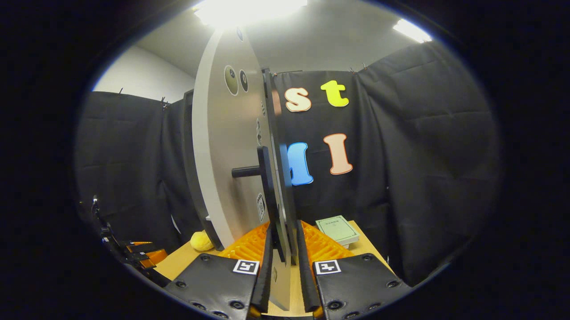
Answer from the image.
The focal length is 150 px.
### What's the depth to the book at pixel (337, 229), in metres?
0.622 metres from the camera.

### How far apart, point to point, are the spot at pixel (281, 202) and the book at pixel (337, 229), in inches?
Roughly 16.0 inches in a straight line.

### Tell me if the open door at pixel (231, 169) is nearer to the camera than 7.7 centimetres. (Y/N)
N

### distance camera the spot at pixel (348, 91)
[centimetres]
The spot at pixel (348, 91) sits about 94.0 centimetres away.

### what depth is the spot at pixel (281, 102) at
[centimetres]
Close to 94.8 centimetres.

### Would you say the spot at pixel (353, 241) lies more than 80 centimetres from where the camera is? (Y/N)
N

